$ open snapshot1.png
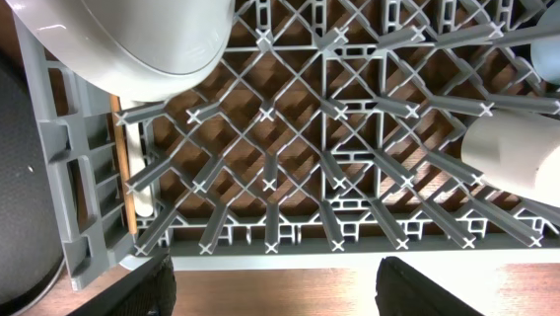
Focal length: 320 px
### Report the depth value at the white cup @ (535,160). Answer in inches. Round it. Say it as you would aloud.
nine inches

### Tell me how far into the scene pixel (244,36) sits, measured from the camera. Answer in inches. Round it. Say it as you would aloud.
twelve inches

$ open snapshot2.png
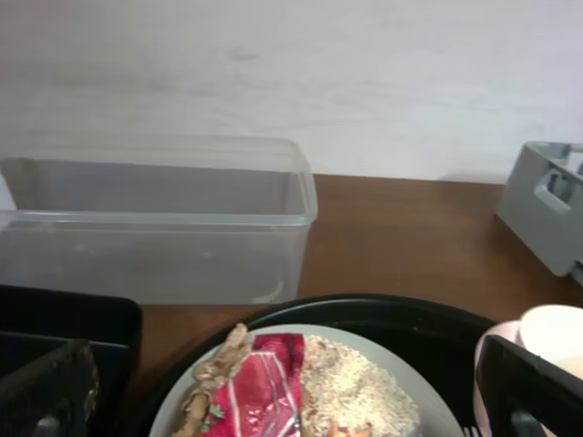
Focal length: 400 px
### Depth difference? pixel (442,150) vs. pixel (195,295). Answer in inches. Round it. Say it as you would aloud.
ten inches

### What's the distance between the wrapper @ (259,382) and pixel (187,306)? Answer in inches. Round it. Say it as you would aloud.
five inches

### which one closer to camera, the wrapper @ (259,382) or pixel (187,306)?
the wrapper @ (259,382)

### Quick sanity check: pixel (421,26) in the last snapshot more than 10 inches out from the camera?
yes

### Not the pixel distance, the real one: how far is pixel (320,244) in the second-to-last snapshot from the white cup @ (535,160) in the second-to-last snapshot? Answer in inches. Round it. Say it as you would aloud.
eight inches

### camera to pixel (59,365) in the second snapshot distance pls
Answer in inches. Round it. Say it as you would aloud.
three inches

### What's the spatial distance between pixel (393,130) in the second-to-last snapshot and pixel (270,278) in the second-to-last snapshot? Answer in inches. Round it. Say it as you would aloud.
eight inches

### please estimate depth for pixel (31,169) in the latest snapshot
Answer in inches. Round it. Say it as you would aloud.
seventeen inches

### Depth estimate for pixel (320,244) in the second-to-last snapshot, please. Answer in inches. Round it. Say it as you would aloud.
fourteen inches

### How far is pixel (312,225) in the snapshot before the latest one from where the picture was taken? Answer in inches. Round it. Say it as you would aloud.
fourteen inches

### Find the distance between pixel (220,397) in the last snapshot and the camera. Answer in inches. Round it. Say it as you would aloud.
nine inches

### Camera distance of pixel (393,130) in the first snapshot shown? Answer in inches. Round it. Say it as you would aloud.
thirteen inches

